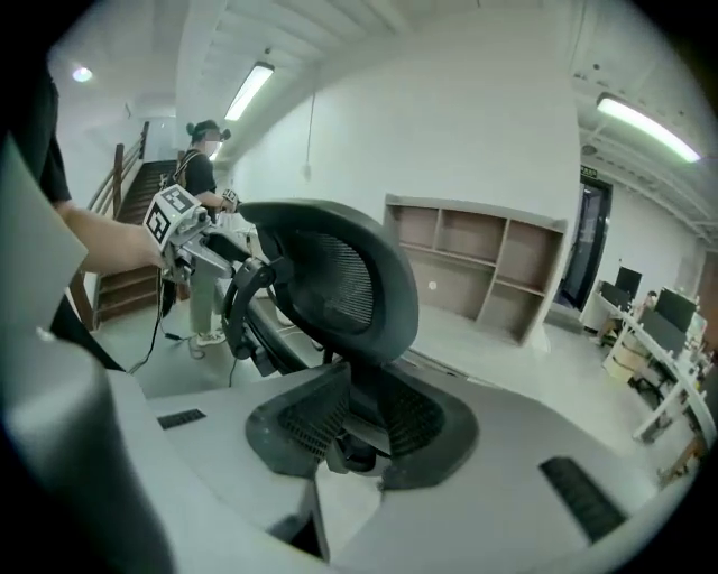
**Question:** Estimate the camera's range to pixel 396,230. Report lengths in cm.
**Answer:** about 101.1 centimeters

**Question:** From the camera's point of view, which is nearer: pixel 209,272 or pixel 380,338?
**Answer:** pixel 380,338

**Question:** depth from camera for pixel 222,260
Report lengths in cm.
**Answer:** about 23.3 centimeters

**Question:** Measure how far pixel 209,272 and pixel 222,260 are from each other. Report lengths in cm.
**Answer:** about 3.0 centimeters

**Question:** Estimate how far pixel 396,230 lies from pixel 380,338 in the physical scene. Report lengths in cm.
**Answer:** about 98.9 centimeters

